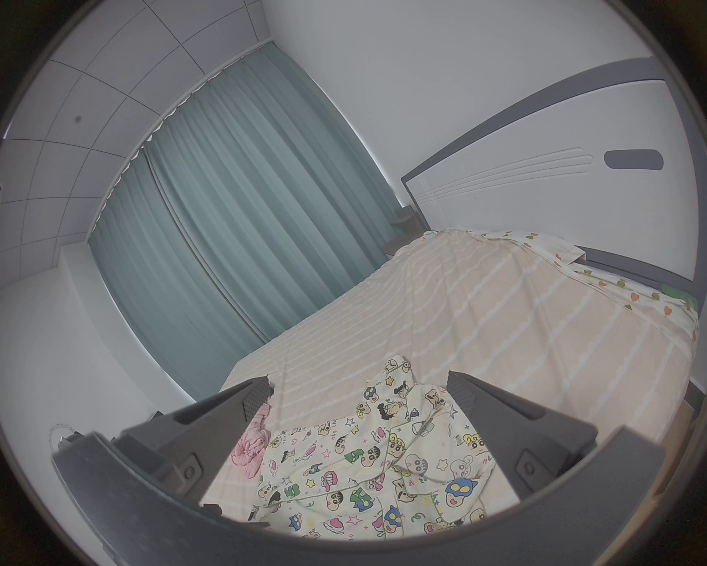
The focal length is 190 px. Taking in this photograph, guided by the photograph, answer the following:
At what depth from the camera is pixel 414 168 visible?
0.979 m

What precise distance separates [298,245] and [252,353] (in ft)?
3.222

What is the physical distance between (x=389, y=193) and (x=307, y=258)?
34.94 inches

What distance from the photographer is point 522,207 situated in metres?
0.472

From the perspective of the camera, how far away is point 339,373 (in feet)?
2.087

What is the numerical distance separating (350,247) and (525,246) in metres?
1.300

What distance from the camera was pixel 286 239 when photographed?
4.873 ft

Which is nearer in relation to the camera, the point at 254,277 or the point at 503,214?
the point at 503,214

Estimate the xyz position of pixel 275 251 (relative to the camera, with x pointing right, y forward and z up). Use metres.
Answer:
(-0.645, 1.502, 0.265)

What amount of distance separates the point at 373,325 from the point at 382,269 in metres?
0.570

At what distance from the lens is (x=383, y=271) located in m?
1.219

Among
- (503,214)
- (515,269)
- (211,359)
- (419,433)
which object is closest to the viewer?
(419,433)

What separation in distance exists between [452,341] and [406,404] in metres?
0.193

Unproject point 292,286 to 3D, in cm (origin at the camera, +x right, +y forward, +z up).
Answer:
(-52.6, 159.3, -3.2)

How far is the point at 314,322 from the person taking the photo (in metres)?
1.219

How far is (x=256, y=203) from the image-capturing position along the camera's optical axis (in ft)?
4.529

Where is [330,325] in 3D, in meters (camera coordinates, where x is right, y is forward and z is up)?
(-0.127, 1.040, -0.237)

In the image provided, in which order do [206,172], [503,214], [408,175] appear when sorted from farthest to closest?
[206,172], [408,175], [503,214]

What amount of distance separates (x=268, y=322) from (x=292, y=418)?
4.106ft

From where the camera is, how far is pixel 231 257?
1.460 meters

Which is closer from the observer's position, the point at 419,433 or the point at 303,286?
the point at 419,433

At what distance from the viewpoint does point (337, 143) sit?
1.362m

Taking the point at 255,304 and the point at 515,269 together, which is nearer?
the point at 515,269
